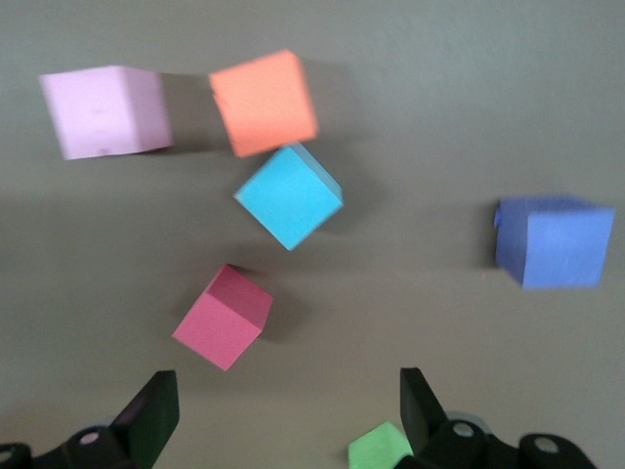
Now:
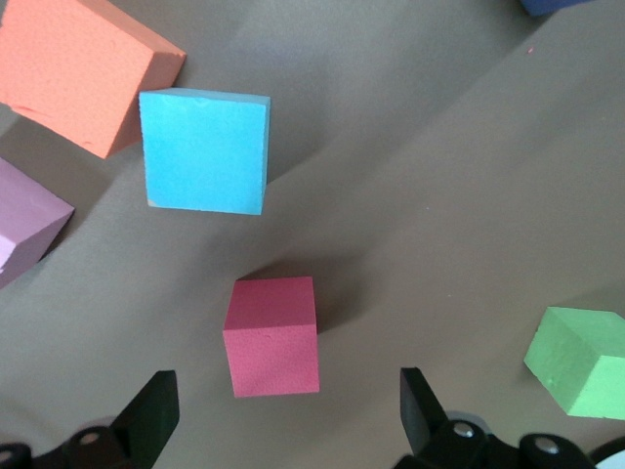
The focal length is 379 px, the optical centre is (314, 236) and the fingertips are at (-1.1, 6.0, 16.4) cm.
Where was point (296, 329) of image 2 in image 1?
[249, 325]
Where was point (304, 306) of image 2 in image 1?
[259, 313]
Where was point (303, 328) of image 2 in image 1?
[252, 327]
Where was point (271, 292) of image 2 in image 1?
[245, 289]
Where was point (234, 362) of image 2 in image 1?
[194, 314]
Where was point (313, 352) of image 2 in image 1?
[245, 345]
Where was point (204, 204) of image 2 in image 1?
[266, 221]
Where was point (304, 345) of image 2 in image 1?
[244, 337]
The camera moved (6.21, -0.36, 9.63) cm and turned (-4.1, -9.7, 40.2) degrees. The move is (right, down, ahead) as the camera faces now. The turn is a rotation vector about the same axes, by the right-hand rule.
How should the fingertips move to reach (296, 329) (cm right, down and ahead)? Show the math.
Same point in image 1: (249, 325)
Lens distortion: small
Without the rotation = (249, 325) rotated by (4.1, 9.7, -40.2) degrees = (371, 298)
Parallax in x = 371 - 296 = 75 px
Pixels from centre = 371 - 314 = 57 px
Depth = (focal length * move right - pixels from centre * move ahead) / parallax = (379 * 6.21 - 57 * 9.63) / 75 = (2353.59 - 548.91) / 75 = 1804.68 / 75 = 24.1 cm
Right of the camera = (x - centre x) * depth / focal length = (296 - 314) * 24.1 / 379 = -1.1 cm
Down from the camera = (y - centre y) * depth / focal length = (329 - 236) * 24.1 / 379 = 5.9 cm
From the fingertips = (right, down, depth) - fingertips = (-1.1, 5.9, 24.1) - (-1.1, 6.0, 16.4) = (0.0, -0.1, 7.7) cm
Between the fingers? no
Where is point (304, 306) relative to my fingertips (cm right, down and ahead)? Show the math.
Same point in image 1: (259, 313)
Lens distortion: small
Without the rotation = (259, 313) rotated by (4.1, 9.7, -40.2) degrees = (371, 283)
Parallax in x = 371 - 304 = 67 px
Pixels from centre = 371 - 314 = 57 px
Depth = (focal length * move right - pixels from centre * move ahead) / parallax = (379 * 6.21 - 57 * 9.63) / 67 = (2353.59 - 548.91) / 67 = 1804.68 / 67 = 26.9 cm
Right of the camera = (x - centre x) * depth / focal length = (304 - 314) * 26.9 / 379 = -0.7 cm
Down from the camera = (y - centre y) * depth / focal length = (306 - 236) * 26.9 / 379 = 5.0 cm
From the fingertips = (right, down, depth) - fingertips = (-0.7, 5.0, 26.9) - (-1.1, 6.0, 16.4) = (0.4, -1.0, 10.5) cm
Between the fingers? no
